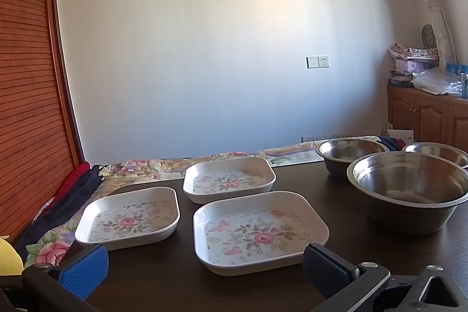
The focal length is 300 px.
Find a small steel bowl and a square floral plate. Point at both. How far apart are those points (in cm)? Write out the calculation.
Small steel bowl: at (452, 153), depth ≈ 40.1 cm
Square floral plate: at (257, 232), depth ≈ 35.0 cm
Gap across the image ≈ 38.3 cm
Depth gap = 40.1 - 35.0 = 5.1 cm
Straight-line distance = sqrt(gap across the image^2 + depth gap^2) = sqrt(38.3^2 + 5.1^2) = 38.6 cm
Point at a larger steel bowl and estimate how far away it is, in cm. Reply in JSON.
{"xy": [416, 192], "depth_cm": 34.3}
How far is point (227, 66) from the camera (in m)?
2.047
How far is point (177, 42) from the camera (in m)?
2.000
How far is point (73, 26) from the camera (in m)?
1.971
